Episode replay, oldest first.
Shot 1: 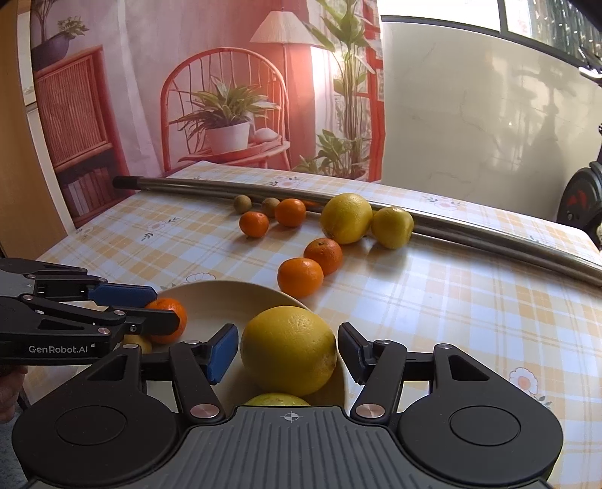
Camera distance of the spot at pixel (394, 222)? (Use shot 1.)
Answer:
approx. 27.6 cm
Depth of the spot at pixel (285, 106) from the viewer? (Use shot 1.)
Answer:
approx. 81.8 cm
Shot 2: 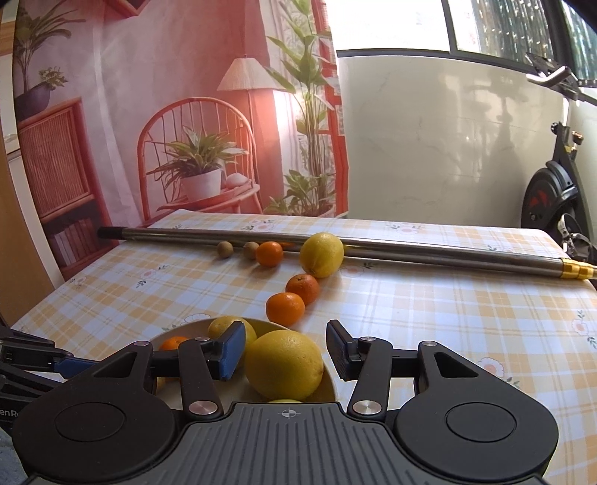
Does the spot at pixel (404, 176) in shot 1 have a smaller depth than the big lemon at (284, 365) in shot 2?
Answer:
no
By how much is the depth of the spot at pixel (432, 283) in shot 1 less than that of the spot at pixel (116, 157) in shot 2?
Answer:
39.2 cm
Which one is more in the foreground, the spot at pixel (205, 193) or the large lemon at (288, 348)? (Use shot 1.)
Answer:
the large lemon at (288, 348)
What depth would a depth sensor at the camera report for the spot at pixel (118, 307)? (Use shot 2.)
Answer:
approx. 34.8 cm
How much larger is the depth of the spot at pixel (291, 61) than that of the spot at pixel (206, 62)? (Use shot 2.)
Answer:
approx. 17.8 cm
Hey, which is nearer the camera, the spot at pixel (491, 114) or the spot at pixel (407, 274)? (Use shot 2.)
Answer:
the spot at pixel (407, 274)
